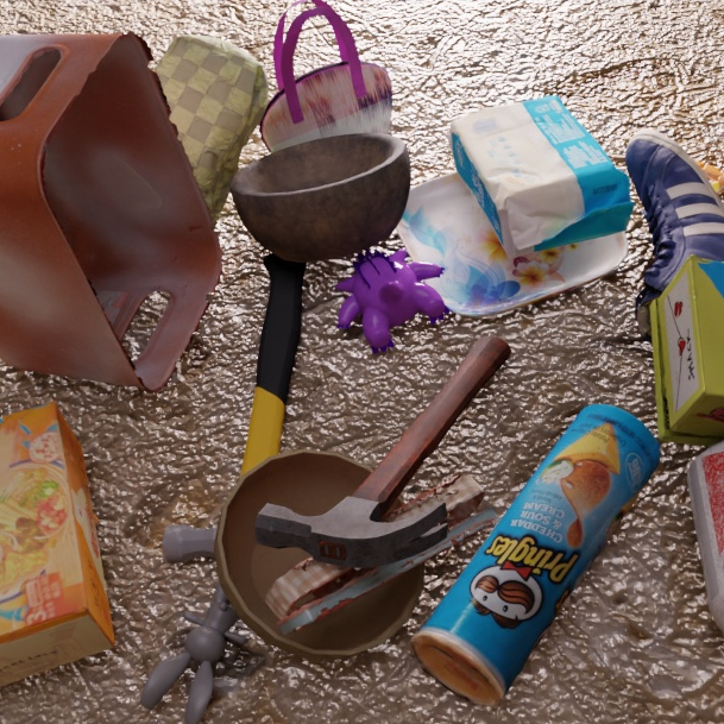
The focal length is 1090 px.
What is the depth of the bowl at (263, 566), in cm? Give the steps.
Opposite edges: (217, 571), (424, 571)
Actual size across the line of sight ~ 14.6 cm
Size in pixels = 424 - 217 = 207 px
Distance = focal length * actual size / size in pixels = 1090 * 14.6 / 207 = 76.9 cm
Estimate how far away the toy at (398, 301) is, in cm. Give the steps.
Opposite edges: (338, 311), (448, 311)
Actual size across the line of sight ~ 9.5 cm
Size in pixels = 448 - 338 = 110 px
Distance = focal length * actual size / size in pixels = 1090 * 9.5 / 110 = 94.1 cm
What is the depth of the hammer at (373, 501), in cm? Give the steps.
Opposite edges: (257, 542), (510, 349)
Actual size across the line of sight ~ 23.3 cm
Size in pixels = sqrt((510 - 257)**2 + (542 - 349)**2) = 318 px
Distance = focal length * actual size / size in pixels = 1090 * 23.3 / 318 = 79.9 cm
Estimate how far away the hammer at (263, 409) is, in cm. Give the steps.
Opposite edges: (300, 263), (189, 561)
Actual size across the line of sight ~ 26.6 cm
Size in pixels = sqrt((300 - 189)**2 + (561 - 263)**2) = 318 px
Distance = focal length * actual size / size in pixels = 1090 * 26.6 / 318 = 91.2 cm
